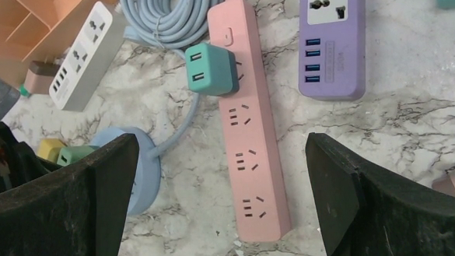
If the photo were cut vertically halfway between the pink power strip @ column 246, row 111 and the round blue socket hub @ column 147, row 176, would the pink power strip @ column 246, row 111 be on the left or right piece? right
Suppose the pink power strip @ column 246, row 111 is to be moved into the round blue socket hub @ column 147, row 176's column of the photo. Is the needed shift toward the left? yes
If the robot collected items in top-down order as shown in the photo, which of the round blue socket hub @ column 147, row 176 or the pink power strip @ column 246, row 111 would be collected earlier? the pink power strip
